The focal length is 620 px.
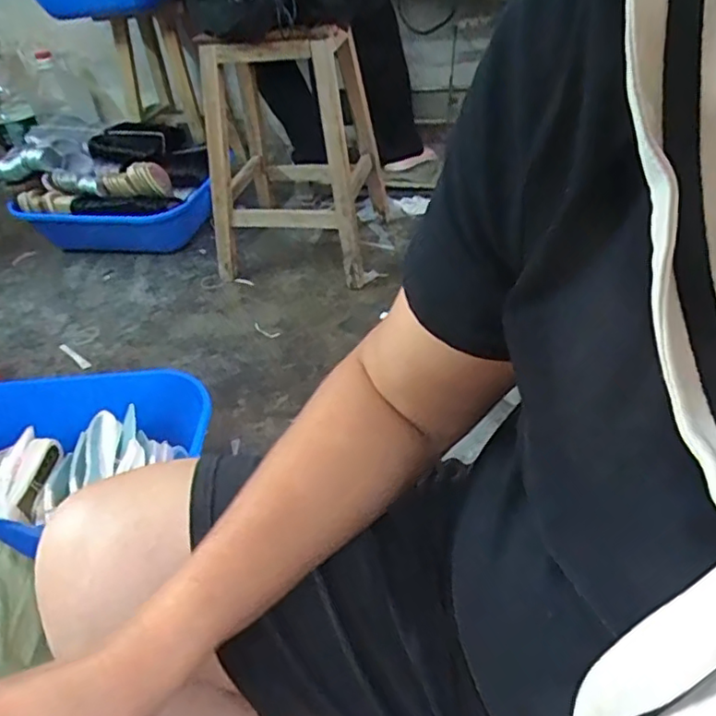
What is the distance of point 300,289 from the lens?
1607 mm

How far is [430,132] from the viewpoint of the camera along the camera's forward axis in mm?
2063

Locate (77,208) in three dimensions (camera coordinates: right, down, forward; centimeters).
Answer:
(-79.2, -42.3, 173.8)

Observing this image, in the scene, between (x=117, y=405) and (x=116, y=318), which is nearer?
(x=117, y=405)

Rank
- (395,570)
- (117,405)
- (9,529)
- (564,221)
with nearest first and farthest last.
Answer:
(564,221), (395,570), (9,529), (117,405)

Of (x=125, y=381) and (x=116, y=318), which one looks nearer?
(x=125, y=381)

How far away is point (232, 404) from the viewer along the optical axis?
1.29 m

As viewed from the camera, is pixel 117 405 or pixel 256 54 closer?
pixel 117 405

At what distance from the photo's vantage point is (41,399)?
1.10 metres

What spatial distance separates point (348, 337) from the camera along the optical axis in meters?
1.47

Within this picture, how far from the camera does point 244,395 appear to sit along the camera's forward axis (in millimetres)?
1311

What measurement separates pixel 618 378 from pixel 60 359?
1566 mm

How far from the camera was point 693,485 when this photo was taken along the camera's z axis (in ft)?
0.60

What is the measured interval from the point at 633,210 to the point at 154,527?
15.24 inches

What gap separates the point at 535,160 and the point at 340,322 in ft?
4.19

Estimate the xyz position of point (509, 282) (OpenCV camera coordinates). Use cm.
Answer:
(6.4, -3.2, 25.9)

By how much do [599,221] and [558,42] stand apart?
61 millimetres

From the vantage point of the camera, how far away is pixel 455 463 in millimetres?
496

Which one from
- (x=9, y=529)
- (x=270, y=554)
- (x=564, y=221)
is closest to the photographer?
(x=564, y=221)

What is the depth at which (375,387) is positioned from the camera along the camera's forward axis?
1.267ft

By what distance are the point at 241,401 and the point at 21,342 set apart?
2.238 feet

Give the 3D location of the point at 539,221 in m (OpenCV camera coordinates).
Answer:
(0.065, -0.049, 0.222)

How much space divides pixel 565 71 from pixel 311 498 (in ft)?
0.84
